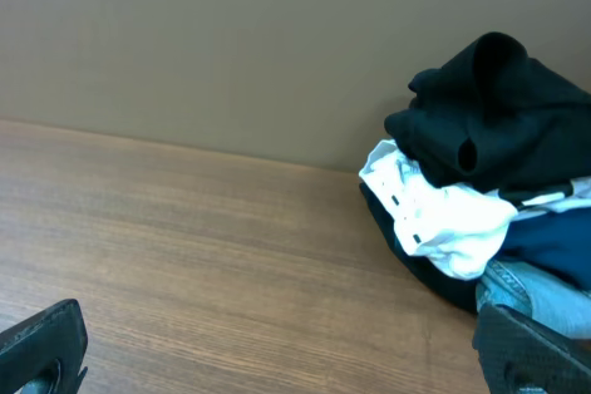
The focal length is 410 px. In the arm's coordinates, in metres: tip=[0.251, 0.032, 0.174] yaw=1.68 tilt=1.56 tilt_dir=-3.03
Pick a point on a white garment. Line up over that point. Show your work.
White garment: pixel (443, 210)
Spot straight below the gripper: below the picture
Error right in the picture: about 0.148 m
Error up in the picture: about 0.253 m
Picture right, in the arm's axes = (cos(yaw), sin(yaw)) = (cos(1.68), sin(1.68)) = (-0.109, 0.994)
Picture up, in the arm's axes = (-sin(yaw), cos(yaw)) = (-0.994, -0.109)
Move = error right * picture right + error up * picture up = 0.148 * (-0.109, 0.994) + 0.253 * (-0.994, -0.109) = (-0.268, 0.120) m
Goal = tip + move = (0.251, 0.032) + (-0.268, 0.120) = (-0.017, 0.152) m
Length of the move = sqrt((-0.268)^2 + 0.120^2) = 0.294 m
Lined up already (within 0.02 m)? 0.294 >= 0.02, so no
